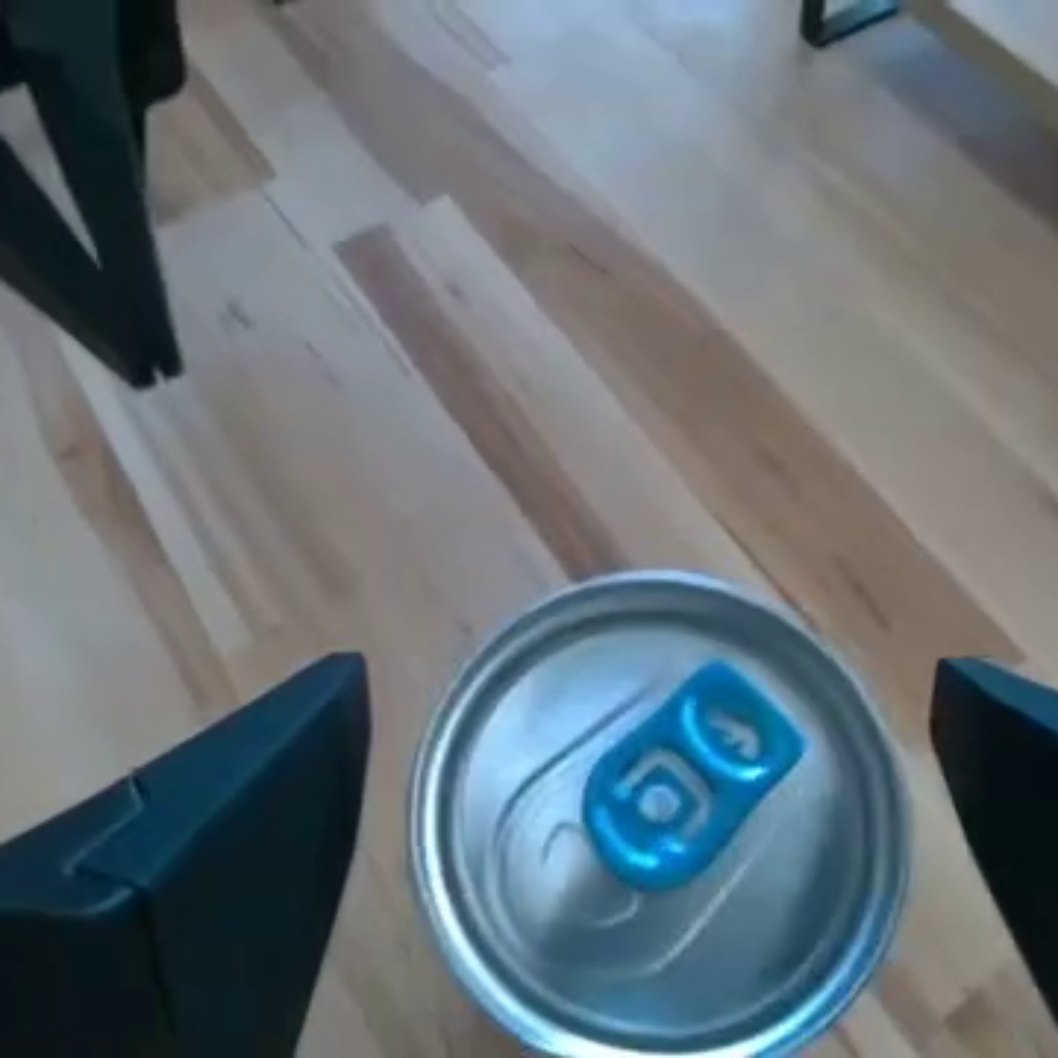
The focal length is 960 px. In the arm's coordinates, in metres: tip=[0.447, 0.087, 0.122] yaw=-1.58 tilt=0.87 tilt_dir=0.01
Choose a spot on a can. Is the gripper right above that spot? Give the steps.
Can: at (662, 841)
Spot straight below the gripper: (677, 696)
Gap right in the image ≈ -0.002 m
Gap up in the image ≈ -0.018 m
Image right, in the arm's axes = (cos(yaw), sin(yaw)) = (cos(-1.58), sin(-1.58)) = (-0.009, -1.000)
Image up, in the arm's axes = (-sin(yaw), cos(yaw)) = (1.000, -0.009)
Move = gap right * image right + gap up * image up = -0.002 * (-0.009, -1.000) + (-0.018) * (1.000, -0.009) = (-0.018, 0.002) m
Target = tip + move = (0.447, 0.087) + (-0.018, 0.002) = (0.429, 0.089) m
Distance to move = sqrt((-0.018)^2 + 0.002^2) = 0.018 m
Lined up (within 0.02 m)? 0.018 < 0.02, so yes
